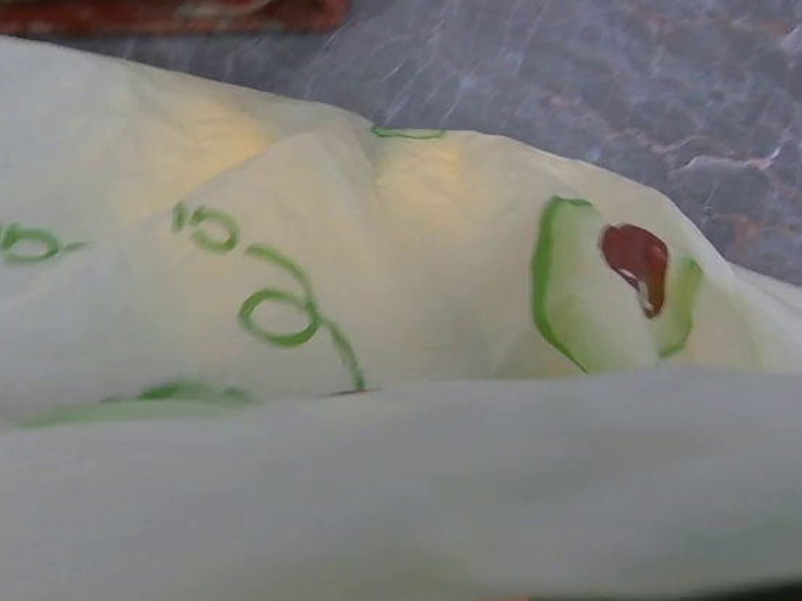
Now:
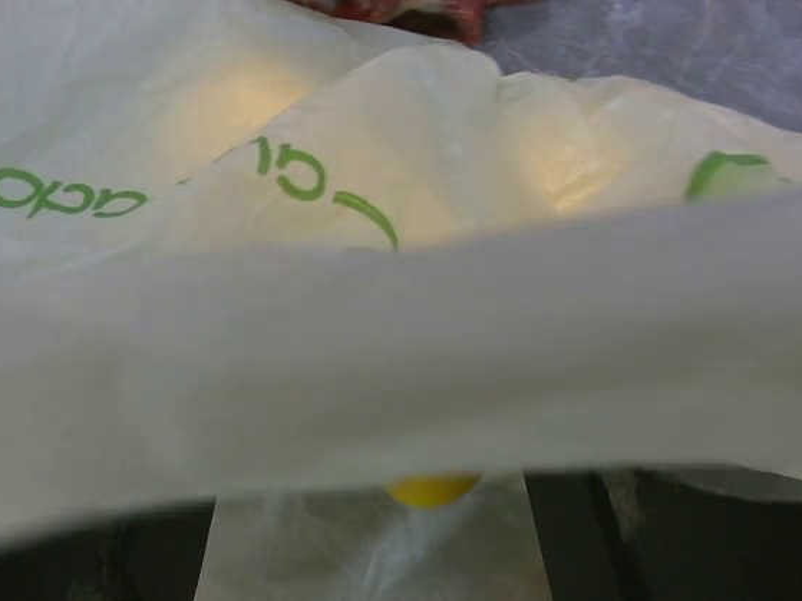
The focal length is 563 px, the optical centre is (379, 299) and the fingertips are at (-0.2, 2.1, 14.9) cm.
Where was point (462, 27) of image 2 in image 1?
[328, 7]
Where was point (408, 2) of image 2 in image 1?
out of view
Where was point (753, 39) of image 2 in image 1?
[556, 1]
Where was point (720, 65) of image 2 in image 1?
[535, 23]
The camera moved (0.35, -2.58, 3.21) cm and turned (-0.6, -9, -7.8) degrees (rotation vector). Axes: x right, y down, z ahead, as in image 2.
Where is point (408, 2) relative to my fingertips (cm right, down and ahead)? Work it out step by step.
In image 1: out of view, so can't triangulate
Depth ≈ 14.7 cm
Right of the camera ≈ 0.8 cm
Down from the camera ≈ -7.9 cm
Offset = (right, down, depth) − fingertips = (0.8, -7.9, 14.7) − (-0.2, 2.1, 14.9) = (1.0, -10.0, -0.2) cm
Would the fingertips close on that exact spot? no
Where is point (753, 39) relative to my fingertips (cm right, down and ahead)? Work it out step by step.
In image 1: (556, 1)
Lens distortion: small
Without the rotation = (556, 1) rotated by (0.6, 9, 7.8) degrees = (704, 7)
Shift in x = 704 − 753 = -49 px
Pixels from centre = 704 − 379 = 325 px
Depth = (focal length × move right − pixels from centre × move ahead) ÷ shift = (563 × 0.35 − 325 × 3.21) ÷ (-49) = (197.05 − 1043.25) ÷ (-49) = -846.2 ÷ (-49) = 17.3 cm
Right of the camera ≈ 11.7 cm
Down from the camera ≈ -8.1 cm
Offset = (right, down, depth) − fingertips = (11.7, -8.1, 17.3) − (-0.2, 2.1, 14.9) = (11.9, -10.2, 2.4) cm
Would the fingertips close on that exact spot? no
